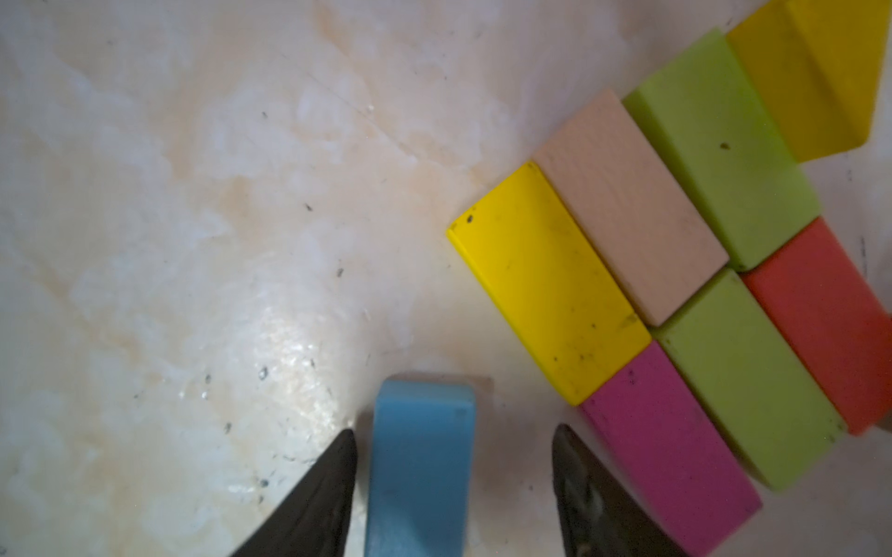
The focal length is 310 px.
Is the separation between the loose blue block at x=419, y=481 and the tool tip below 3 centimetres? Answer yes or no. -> yes
